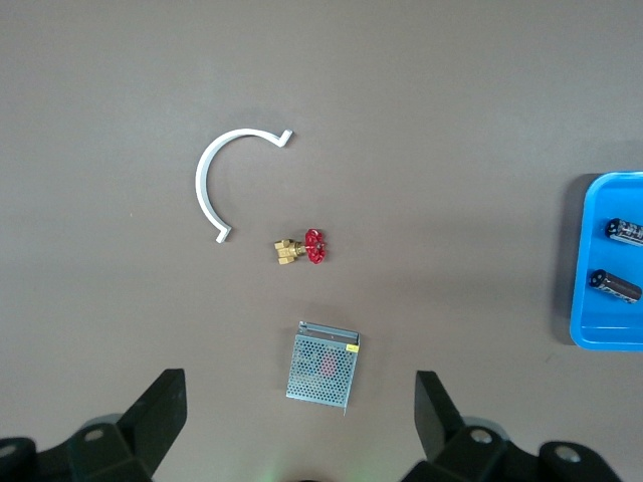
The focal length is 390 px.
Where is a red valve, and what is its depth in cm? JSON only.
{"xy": [315, 245], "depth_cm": 56.5}
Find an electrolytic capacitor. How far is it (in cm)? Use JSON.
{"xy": [601, 280], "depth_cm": 56.3}
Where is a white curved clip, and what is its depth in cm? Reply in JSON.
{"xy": [211, 151], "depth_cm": 57.4}
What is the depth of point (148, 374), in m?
0.672
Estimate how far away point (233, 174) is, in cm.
59.7
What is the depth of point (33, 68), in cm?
58.6
